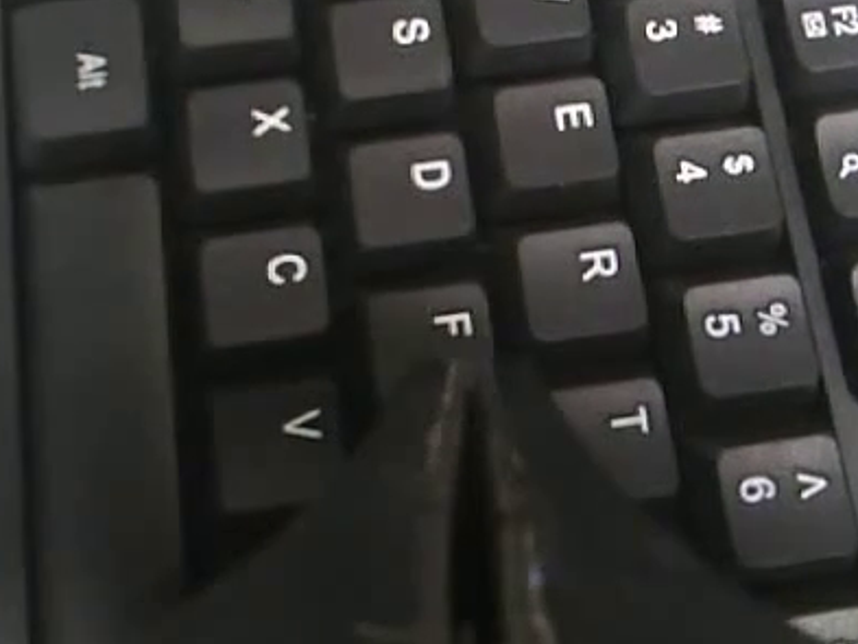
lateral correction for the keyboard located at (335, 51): Left
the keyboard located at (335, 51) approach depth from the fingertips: 1.3 inches
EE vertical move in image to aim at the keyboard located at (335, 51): Up
